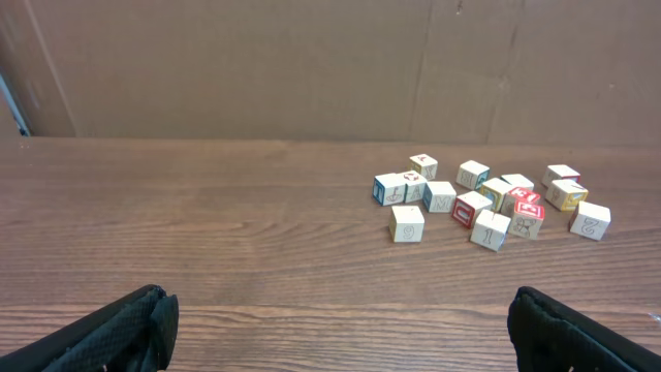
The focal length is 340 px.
**Question:** Looking at this frame, how far are the fingertips from the A-lettered cube near (591,218) in centimeters? No need to be exact.
**Answer:** 40

**Question:** How far are the gripper fingertips from the lettered cube near (471,202) in centimeters? No need to be exact.
**Answer:** 34

**Question:** How big is the sideways gap from the hand to the animal cube near (407,220), and which way in centimeters? No need to be exact.
**Answer:** 8 to the right

**Question:** Given the gripper's current pointing direction, how far ahead of the fingertips is the animal cube near (407,220) in centimeters? No need to be exact.
**Answer:** 24

